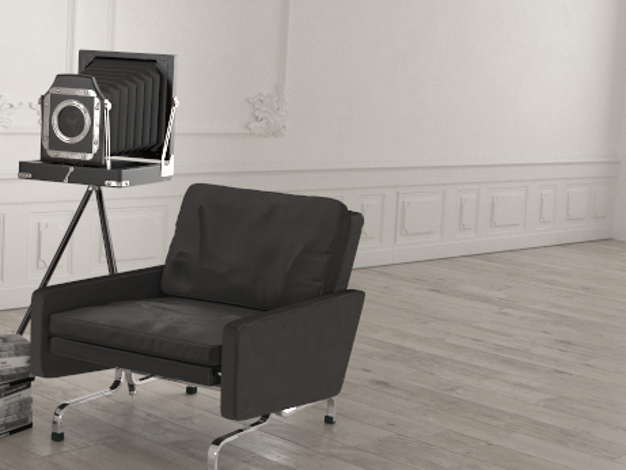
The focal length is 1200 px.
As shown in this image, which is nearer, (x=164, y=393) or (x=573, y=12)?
(x=164, y=393)

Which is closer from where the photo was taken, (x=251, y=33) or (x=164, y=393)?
(x=164, y=393)

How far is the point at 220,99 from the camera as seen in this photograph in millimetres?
8012

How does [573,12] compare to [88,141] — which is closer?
[88,141]

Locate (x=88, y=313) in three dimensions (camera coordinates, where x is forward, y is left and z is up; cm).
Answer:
(467, 85, -30)

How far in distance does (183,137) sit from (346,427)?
3.23m

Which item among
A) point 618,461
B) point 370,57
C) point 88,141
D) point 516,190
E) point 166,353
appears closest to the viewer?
point 166,353

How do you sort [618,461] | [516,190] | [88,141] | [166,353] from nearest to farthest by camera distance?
[166,353], [618,461], [88,141], [516,190]

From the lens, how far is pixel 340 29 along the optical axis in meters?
8.70

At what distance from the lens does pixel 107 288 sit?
5.01 metres

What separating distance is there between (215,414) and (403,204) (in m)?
4.50

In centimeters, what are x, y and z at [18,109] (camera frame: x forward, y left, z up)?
(697, 169, 73)

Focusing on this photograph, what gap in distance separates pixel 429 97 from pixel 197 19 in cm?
243

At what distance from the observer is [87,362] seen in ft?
16.3

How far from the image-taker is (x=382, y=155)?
9.21 metres

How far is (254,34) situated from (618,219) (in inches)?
199

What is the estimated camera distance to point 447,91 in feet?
31.7

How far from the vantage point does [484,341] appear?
6873 millimetres

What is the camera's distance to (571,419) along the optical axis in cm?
539

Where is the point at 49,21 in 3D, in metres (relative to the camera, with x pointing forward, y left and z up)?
(7.03, 1.53, 1.25)

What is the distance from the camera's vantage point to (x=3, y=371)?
4.76 m

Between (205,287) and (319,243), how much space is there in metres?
0.55

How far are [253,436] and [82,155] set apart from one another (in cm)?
143
